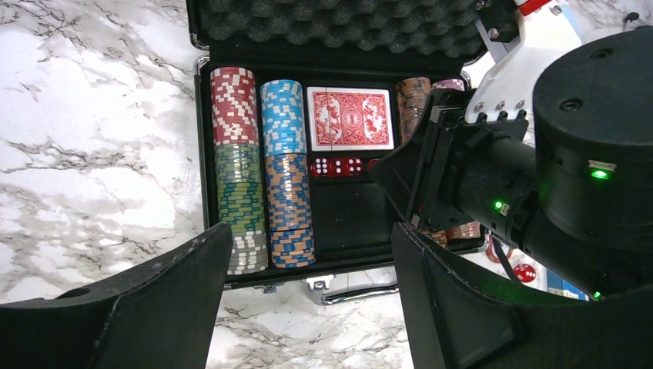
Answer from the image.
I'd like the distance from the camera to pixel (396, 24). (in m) 0.313 m.
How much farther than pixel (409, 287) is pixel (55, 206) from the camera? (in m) 0.157 m.
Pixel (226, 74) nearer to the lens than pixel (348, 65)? Yes.
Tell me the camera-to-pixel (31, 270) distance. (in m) 0.270 m.
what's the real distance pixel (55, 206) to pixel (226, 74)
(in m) 0.182 m.
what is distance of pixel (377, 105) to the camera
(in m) 0.352 m.
